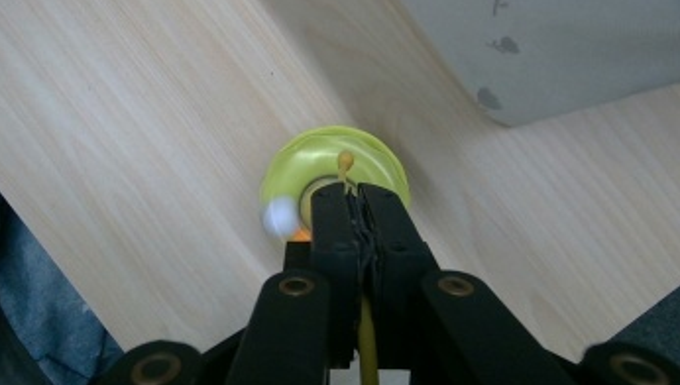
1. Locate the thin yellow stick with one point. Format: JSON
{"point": [368, 348]}
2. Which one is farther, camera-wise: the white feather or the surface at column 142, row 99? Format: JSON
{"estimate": null}
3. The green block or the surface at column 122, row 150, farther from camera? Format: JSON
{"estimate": null}
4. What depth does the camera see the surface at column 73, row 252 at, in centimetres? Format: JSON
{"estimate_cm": 28.9}
